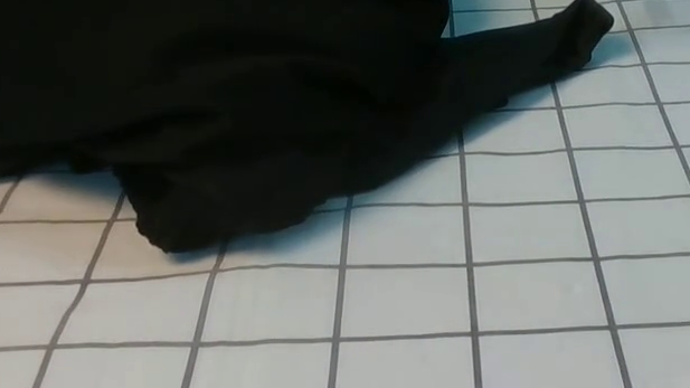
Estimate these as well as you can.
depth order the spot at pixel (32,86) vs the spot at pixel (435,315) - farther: spot at pixel (32,86)
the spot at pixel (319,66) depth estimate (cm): 39.3
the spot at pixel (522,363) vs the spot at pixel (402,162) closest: spot at pixel (522,363)
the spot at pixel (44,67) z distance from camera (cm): 40.4
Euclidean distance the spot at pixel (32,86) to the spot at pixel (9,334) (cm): 9.9
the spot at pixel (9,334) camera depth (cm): 36.4
